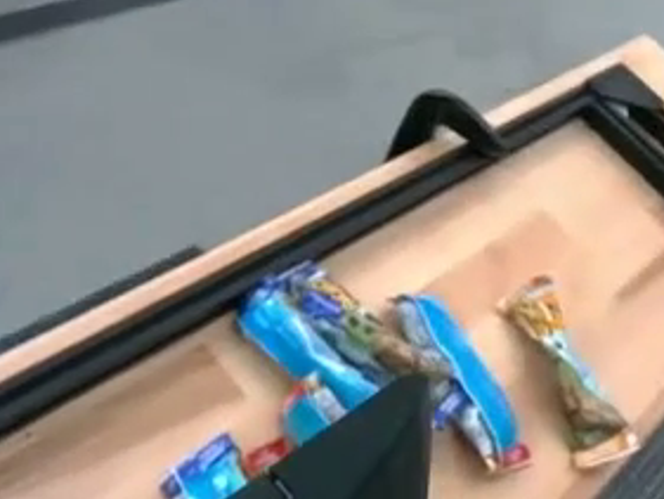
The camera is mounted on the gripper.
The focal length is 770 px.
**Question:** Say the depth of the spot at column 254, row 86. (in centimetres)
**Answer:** 176.1 centimetres

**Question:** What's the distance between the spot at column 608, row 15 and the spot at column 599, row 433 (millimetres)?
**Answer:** 2086 millimetres

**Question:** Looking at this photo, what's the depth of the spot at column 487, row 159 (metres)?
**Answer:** 0.581 metres

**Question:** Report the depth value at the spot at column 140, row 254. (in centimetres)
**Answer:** 146.8 centimetres

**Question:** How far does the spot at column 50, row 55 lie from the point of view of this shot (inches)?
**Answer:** 66.9 inches

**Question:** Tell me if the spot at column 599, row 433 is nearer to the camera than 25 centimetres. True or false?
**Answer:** false

